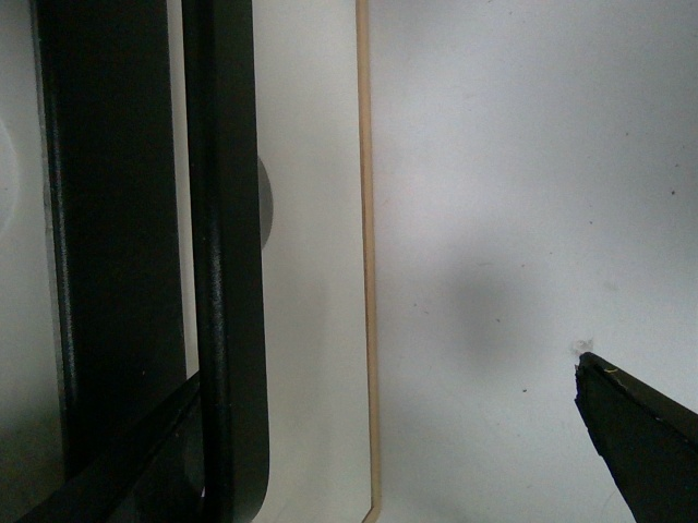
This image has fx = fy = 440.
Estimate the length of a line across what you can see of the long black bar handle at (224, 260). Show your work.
Real size ≈ 1.4 cm
Edges: (194, 262), (261, 259)
Apparent size = √((261 − 194)² + (262 − 259)²) = 67 px
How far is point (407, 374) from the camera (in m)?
0.235
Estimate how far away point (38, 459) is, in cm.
8.5
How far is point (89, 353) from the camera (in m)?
0.089
